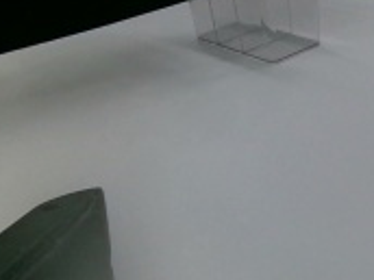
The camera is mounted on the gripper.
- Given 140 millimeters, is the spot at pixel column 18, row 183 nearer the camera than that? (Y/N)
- N
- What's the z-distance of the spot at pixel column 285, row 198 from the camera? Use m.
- 0.239 meters
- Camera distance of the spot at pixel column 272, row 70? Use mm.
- 389 millimeters
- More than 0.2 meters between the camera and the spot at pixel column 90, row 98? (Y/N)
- Y
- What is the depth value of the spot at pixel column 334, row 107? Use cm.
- 31.1 centimeters
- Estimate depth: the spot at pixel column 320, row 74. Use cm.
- 36.1 centimeters
